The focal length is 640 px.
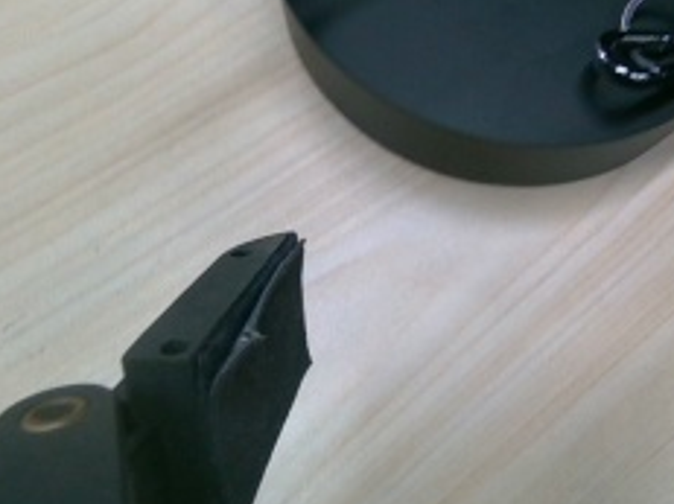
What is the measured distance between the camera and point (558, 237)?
182mm

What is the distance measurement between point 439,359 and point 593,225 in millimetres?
62

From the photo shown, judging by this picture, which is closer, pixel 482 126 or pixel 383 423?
pixel 383 423

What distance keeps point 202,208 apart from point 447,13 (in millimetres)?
100

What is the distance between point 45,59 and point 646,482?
21.6cm

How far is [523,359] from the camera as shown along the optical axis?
0.174 meters

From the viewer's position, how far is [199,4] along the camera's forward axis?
211 millimetres

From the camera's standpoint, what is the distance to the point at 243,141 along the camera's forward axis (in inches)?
7.76

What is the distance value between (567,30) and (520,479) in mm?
142

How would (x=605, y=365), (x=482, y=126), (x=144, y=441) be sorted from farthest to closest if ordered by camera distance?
(x=482, y=126) > (x=605, y=365) > (x=144, y=441)

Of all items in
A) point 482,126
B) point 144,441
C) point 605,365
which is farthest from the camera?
point 482,126

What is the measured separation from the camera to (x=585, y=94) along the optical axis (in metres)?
0.193

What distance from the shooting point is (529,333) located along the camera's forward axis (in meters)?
0.175

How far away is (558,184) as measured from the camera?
0.611 ft

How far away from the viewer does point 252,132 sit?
198 millimetres

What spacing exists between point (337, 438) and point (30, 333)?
8.7 cm

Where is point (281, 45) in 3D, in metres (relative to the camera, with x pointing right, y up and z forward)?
(-0.017, 0.066, 0.205)

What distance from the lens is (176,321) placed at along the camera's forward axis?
7.8cm

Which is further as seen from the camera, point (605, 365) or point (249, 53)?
point (249, 53)

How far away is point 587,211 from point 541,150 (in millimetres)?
36

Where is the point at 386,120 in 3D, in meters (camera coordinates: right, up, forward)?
(0.014, 0.037, 0.177)

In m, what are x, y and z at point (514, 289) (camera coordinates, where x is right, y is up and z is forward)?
(0.052, -0.011, 0.179)
